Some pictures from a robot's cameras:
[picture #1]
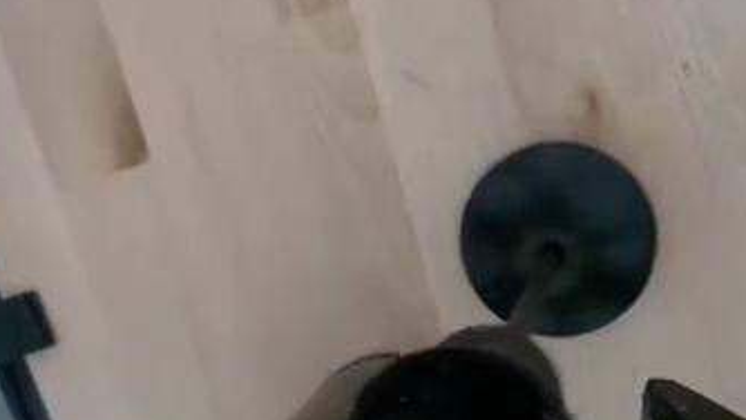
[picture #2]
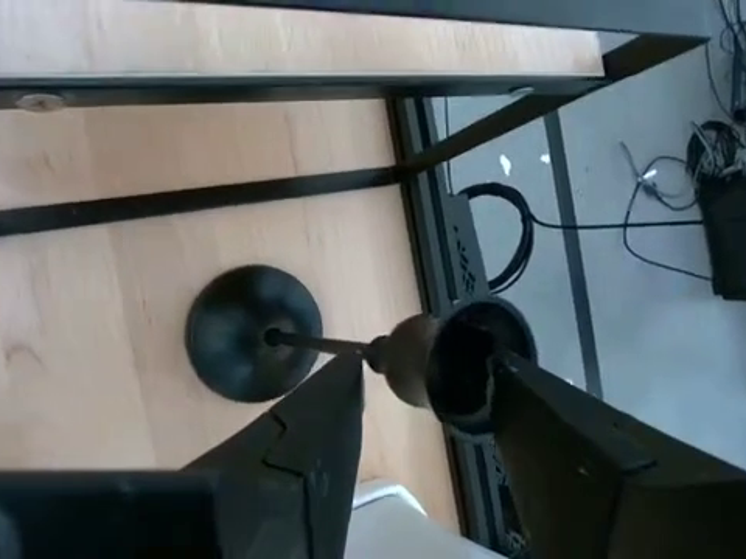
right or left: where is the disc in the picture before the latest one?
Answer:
right
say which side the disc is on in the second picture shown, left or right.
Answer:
left
